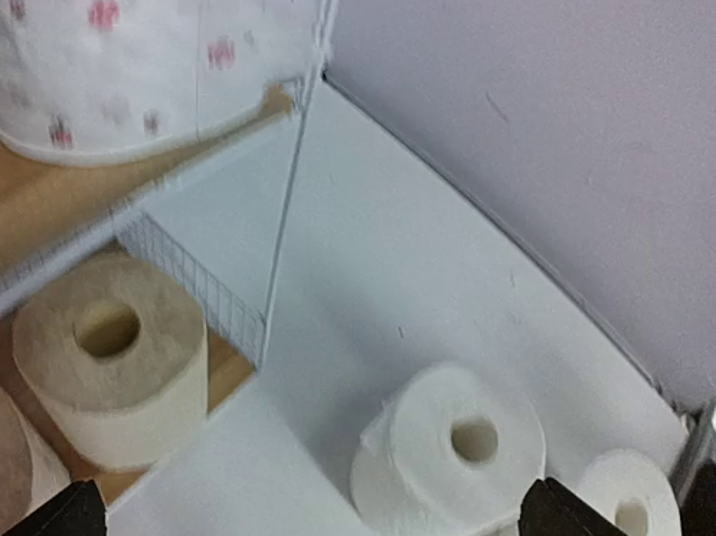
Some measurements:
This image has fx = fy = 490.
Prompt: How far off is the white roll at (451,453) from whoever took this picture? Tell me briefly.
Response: 0.281 metres from the camera.

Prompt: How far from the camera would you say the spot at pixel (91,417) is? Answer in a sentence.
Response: The depth is 0.218 metres.

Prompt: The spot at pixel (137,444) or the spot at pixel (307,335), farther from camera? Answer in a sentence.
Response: That would be the spot at pixel (307,335).

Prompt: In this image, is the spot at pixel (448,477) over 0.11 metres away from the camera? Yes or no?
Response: yes

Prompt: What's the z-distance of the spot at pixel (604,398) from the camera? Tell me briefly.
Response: 0.464 metres from the camera.

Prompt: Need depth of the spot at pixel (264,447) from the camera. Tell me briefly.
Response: Depth: 0.351 metres.

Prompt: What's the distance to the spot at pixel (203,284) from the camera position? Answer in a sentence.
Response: It's 0.424 metres away.

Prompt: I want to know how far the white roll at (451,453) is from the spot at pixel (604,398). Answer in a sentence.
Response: I'd say 0.276 metres.

